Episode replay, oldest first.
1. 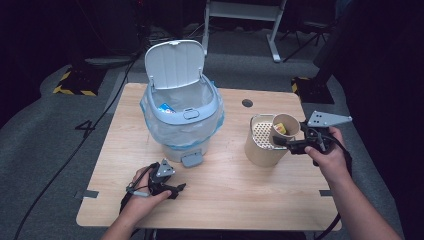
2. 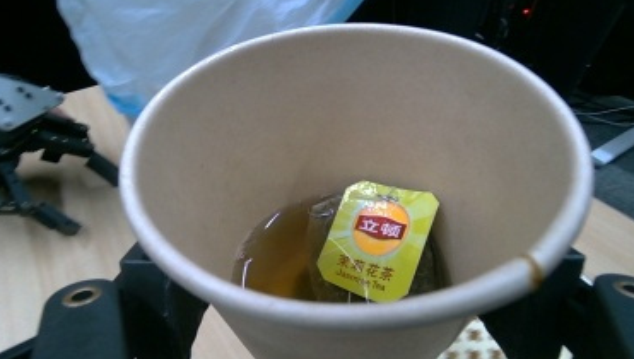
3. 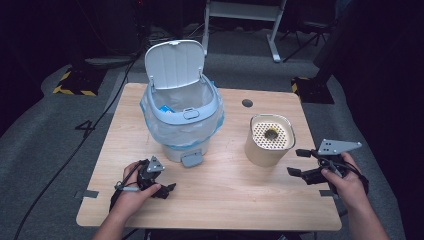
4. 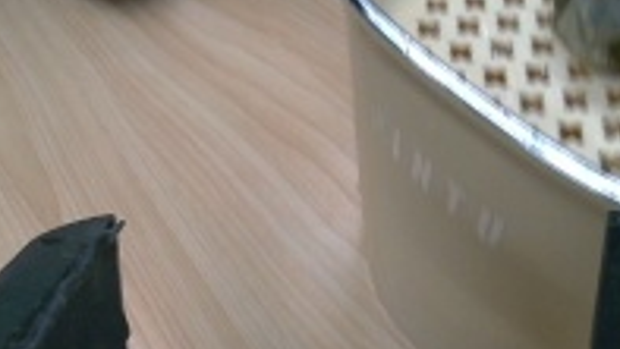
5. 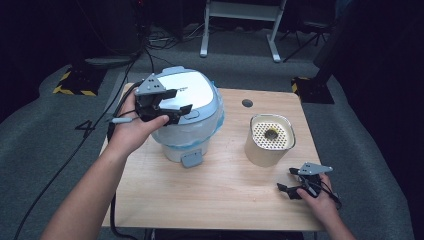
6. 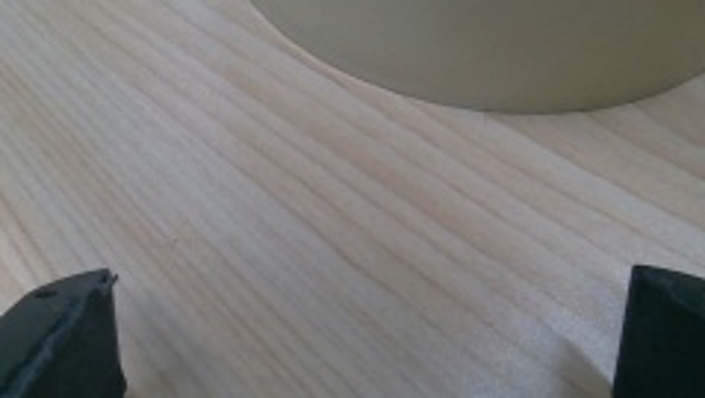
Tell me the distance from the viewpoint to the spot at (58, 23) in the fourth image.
~0.36m.
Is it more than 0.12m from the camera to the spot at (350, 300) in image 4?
Yes.
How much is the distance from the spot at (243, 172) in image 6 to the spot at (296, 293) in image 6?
~0.03m.
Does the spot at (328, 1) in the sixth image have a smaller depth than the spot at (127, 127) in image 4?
Yes.
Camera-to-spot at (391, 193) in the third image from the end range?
~0.20m.
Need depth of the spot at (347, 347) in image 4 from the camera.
~0.25m.
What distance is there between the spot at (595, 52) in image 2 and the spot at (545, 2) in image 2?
~0.49m.
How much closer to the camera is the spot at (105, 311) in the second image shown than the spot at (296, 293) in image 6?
0.05m.
